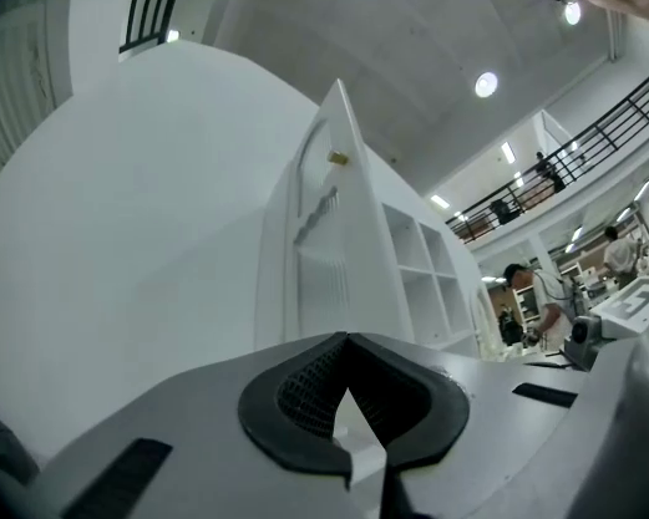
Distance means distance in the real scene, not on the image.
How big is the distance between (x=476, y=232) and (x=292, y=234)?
4640 mm

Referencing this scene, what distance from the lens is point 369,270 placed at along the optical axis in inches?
6.44

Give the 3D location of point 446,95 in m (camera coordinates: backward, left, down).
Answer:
(-2.897, -2.794, -3.811)

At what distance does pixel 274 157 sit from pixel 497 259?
4.732 metres

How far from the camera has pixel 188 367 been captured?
42.3 cm

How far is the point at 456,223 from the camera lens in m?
3.762

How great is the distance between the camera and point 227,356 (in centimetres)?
48.8

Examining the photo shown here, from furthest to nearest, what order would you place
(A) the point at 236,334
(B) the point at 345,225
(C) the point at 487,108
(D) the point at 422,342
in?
(C) the point at 487,108, (D) the point at 422,342, (A) the point at 236,334, (B) the point at 345,225

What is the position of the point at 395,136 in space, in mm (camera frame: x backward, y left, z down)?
(-4019, -1789, -3158)

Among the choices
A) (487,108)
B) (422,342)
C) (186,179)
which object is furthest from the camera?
(487,108)

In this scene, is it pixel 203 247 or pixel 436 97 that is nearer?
pixel 203 247

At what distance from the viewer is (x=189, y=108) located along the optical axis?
2.285ft

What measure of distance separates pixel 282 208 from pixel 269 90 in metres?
1.385

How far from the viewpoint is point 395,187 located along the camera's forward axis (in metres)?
1.504

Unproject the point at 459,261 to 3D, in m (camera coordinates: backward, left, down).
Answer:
(-1.606, -1.327, 0.046)

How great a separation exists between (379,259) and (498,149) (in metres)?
6.310

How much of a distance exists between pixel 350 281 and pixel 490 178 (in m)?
6.769

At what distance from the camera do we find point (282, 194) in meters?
0.551

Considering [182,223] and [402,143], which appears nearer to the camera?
[182,223]

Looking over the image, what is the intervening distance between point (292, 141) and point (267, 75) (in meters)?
1.069

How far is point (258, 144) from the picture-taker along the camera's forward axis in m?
0.851

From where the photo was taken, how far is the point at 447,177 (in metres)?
3.732
